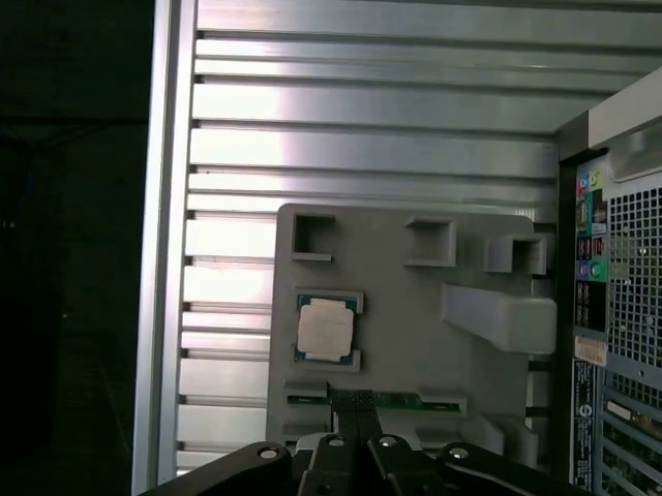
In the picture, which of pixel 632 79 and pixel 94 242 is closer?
pixel 632 79

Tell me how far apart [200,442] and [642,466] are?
0.335m

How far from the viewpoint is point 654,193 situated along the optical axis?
10.03 inches

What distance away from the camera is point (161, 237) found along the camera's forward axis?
0.355 meters

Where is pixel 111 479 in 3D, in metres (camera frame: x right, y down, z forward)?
(-0.645, 0.675, 1.201)

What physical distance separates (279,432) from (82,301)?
3.611ft

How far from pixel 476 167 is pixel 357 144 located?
0.345ft

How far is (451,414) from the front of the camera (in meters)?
0.319

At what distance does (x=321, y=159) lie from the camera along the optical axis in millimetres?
356

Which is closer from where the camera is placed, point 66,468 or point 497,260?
point 497,260

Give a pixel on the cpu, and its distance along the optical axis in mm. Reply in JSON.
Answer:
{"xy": [326, 331], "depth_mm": 330}

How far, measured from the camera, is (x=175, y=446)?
0.351m

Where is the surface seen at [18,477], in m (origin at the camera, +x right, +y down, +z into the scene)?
(-0.909, 0.661, 1.190)

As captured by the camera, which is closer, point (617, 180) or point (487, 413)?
point (617, 180)

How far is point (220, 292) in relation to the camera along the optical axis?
353 millimetres

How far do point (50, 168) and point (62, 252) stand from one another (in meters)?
0.250

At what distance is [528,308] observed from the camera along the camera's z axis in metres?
0.206

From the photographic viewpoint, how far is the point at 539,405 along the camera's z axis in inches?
13.76

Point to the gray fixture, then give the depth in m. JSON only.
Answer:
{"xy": [414, 342], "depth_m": 0.345}
